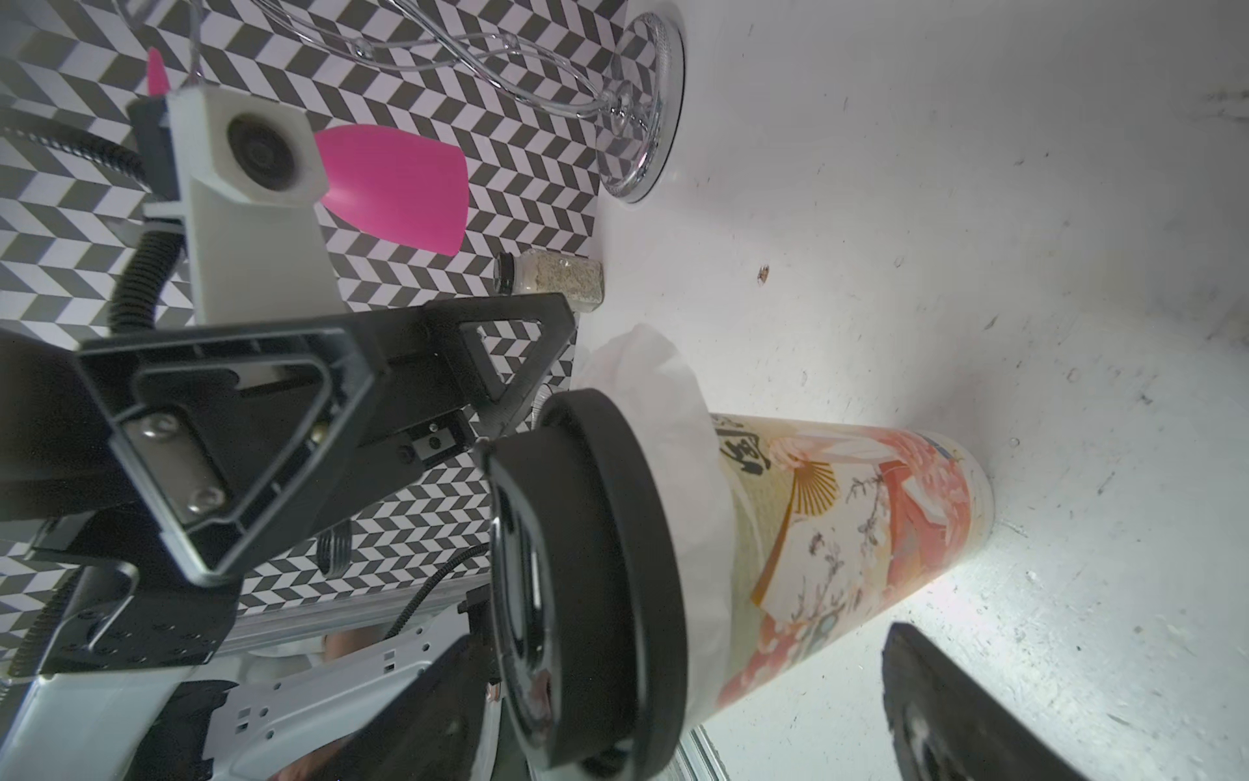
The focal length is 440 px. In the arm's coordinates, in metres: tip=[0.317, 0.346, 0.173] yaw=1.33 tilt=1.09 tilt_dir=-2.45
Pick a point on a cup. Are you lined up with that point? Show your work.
Cup: pixel (845, 527)
Where the gripper would land if lowered straight down: (943, 561)
Gap right in the image ≈ 0.014 m (measured parallel to the ground, though from here the point appears left of the landing spot)
Gap up in the image ≈ 0.022 m
Image right, in the arm's axes = (cos(yaw), sin(yaw)) = (cos(1.33), sin(1.33)) = (0.238, 0.971)
Image up, in the arm's axes = (-sin(yaw), cos(yaw)) = (-0.971, 0.238)
Move = gap right × image right + gap up × image up = 0.014 × (0.238, 0.971) + 0.022 × (-0.971, 0.238) = (-0.018, 0.019) m
Target = tip + move = (0.317, 0.346) + (-0.018, 0.019) = (0.299, 0.365) m
Distance to move = √((-0.018)² + 0.019²) = 0.026 m
Lined up (within 0.02 m)? 0.026 ≥ 0.02, so no
